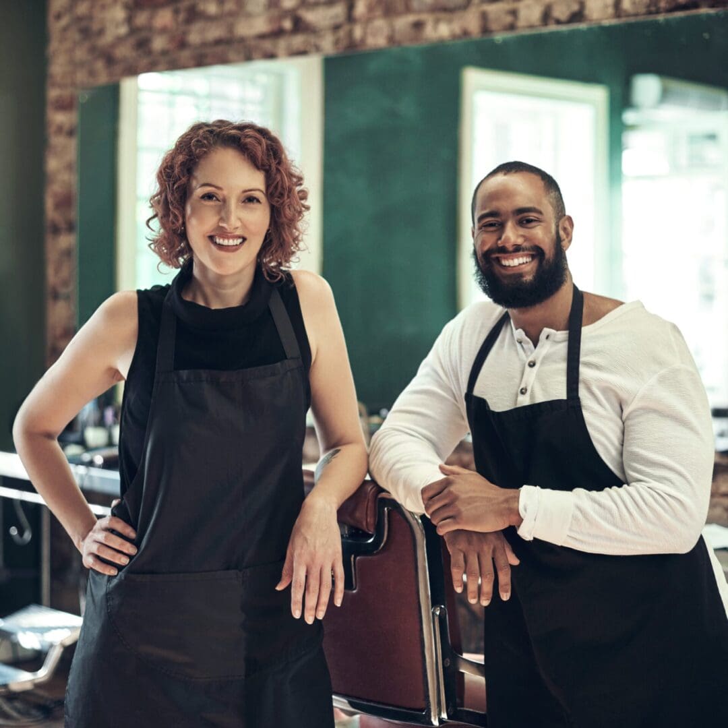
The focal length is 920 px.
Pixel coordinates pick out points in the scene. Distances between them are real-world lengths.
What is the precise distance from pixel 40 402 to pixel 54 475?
159mm

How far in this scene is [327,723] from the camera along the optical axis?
1.61 meters

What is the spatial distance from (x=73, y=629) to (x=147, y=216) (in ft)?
5.91

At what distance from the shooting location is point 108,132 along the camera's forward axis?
411cm

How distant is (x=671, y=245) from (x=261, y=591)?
1982mm

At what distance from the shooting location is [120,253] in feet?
13.5

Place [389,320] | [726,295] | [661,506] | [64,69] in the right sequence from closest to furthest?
[661,506]
[726,295]
[389,320]
[64,69]

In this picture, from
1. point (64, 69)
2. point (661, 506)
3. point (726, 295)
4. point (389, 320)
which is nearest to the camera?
point (661, 506)

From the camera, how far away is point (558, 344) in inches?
66.4

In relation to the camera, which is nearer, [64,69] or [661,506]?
[661,506]

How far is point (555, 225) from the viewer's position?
1749 millimetres

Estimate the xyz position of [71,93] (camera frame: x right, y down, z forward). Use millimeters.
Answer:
(-1359, -1259, 4270)

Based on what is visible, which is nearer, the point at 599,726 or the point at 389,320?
the point at 599,726

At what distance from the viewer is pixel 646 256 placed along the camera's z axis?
9.86ft

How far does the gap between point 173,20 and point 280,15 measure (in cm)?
55

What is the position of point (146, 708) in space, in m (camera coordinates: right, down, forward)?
(-0.37, 0.58, 1.55)

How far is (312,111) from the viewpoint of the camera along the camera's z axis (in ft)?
11.8

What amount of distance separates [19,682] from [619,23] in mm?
3074

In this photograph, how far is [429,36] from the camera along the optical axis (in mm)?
3430

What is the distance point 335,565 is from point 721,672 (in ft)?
2.24

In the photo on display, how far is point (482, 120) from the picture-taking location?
3293mm

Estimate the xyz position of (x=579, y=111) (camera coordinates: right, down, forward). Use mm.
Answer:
(727, -852, 3098)

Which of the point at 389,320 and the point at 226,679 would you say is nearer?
the point at 226,679
